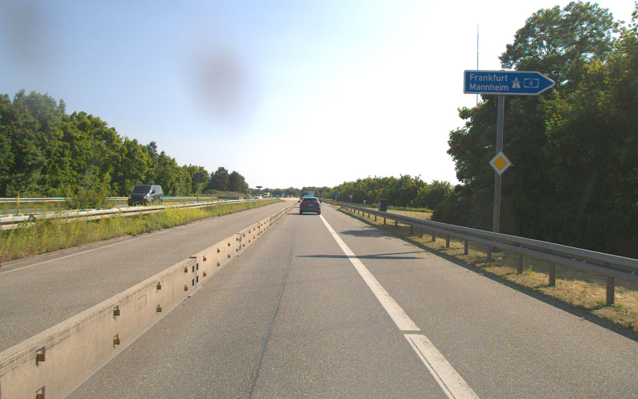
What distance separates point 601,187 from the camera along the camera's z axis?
77.4ft

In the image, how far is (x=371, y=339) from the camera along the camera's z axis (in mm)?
6331

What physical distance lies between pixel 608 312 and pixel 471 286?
2.62 m

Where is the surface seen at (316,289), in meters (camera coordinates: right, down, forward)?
(-0.04, 1.46, 9.61)

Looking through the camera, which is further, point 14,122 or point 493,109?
point 14,122

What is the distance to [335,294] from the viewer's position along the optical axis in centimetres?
917

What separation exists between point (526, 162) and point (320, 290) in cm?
2413

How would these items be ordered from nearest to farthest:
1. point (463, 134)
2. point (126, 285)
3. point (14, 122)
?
point (126, 285) < point (463, 134) < point (14, 122)

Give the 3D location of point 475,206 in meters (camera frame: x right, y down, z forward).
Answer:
(8.31, 0.35, 29.92)

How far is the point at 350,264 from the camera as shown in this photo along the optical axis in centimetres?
1328

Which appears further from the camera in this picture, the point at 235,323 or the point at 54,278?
the point at 54,278

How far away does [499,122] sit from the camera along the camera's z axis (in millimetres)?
29561

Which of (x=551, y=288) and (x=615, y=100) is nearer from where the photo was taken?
(x=551, y=288)

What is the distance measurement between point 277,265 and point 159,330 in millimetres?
6267

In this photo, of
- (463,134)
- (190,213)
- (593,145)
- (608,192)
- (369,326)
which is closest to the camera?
(369,326)

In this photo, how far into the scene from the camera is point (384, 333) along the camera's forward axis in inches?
261

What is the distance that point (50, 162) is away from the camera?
52774 mm

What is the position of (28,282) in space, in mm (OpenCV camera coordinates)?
(-5239, 1419, 10219)

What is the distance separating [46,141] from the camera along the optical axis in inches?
1995

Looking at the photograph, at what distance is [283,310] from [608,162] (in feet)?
73.0

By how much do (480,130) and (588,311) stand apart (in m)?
26.5

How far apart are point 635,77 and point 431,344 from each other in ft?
57.4

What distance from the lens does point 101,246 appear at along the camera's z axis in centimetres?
1718
